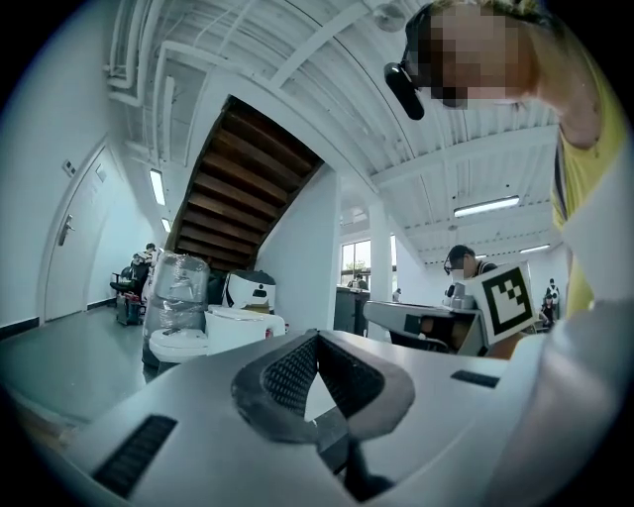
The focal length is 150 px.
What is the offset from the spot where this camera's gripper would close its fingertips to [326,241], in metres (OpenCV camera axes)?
(0.090, -0.192, 1.409)

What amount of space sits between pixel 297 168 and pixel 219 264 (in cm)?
202.7

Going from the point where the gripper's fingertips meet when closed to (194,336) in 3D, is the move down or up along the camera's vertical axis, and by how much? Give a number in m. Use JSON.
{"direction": "down", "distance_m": 0.575}

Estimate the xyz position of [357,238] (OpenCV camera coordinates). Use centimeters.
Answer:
(112.2, -46.2, 407.2)

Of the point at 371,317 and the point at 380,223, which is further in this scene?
the point at 380,223

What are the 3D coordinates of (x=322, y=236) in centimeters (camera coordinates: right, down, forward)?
(6.0, -19.8, 158.6)

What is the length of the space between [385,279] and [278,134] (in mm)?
2202

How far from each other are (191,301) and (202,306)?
118mm

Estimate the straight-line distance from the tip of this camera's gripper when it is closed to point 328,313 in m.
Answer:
1.261

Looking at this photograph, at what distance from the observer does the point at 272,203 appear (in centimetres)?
204.5

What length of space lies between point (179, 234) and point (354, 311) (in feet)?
8.786

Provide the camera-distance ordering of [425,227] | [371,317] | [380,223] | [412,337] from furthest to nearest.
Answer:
[425,227]
[380,223]
[371,317]
[412,337]

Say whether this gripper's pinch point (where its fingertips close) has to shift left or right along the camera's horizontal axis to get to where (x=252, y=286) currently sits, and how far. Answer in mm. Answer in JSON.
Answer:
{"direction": "left", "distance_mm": 697}

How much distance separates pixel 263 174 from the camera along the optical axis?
5.614 ft

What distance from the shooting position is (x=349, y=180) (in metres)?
1.844

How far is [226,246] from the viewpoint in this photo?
7.167 feet

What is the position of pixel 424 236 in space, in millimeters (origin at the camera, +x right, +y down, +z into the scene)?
(2689, -465, 3260)

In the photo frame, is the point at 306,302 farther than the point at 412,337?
Yes

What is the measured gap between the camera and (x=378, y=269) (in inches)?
75.98

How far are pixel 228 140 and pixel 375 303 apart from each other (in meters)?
1.948

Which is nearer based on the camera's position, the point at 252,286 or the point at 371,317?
the point at 371,317

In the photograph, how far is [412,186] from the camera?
2.025 metres

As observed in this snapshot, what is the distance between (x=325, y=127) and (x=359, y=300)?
2049 mm

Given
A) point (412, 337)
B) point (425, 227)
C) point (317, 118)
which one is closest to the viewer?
point (412, 337)

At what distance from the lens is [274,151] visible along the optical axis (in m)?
1.512

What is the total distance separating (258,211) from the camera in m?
2.044

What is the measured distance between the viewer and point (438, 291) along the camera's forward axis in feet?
13.741
